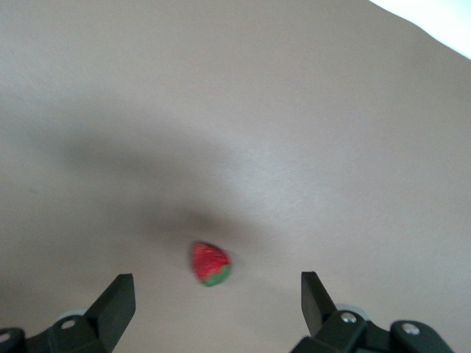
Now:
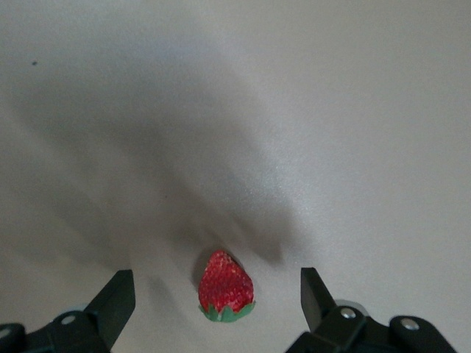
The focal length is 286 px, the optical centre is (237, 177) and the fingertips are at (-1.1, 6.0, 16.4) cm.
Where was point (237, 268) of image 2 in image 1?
[217, 252]
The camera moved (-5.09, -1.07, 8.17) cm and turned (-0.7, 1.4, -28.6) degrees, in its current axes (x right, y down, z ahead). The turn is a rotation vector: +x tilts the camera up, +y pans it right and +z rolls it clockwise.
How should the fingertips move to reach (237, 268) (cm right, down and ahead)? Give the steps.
Same point in image 1: (217, 252)
Lens distortion: small
Without the rotation = (217, 252) rotated by (0.7, -1.4, 28.6) degrees = (178, 228)
Parallax in x = 178 - 237 = -59 px
Pixels from centre = 178 - 237 = -59 px
Depth = (focal length × move right - pixels from centre × move ahead) / parallax = (286 × (-5.09) - (-59) × 8.17) / (-59) = (-1455.74 - (-482.03)) / (-59) = -973.71 / (-59) = 16.5 cm
Right of the camera = (x - centre x) × depth / focal length = (237 - 237) × 16.5 / 286 = 0.0 cm
Down from the camera = (y - centre y) × depth / focal length = (268 - 177) × 16.5 / 286 = 5.2 cm
Offset = (right, down, depth) - fingertips = (0.0, 5.2, 16.5) - (-1.1, 6.0, 16.4) = (1.1, -0.8, 0.1) cm
Between the fingers? yes
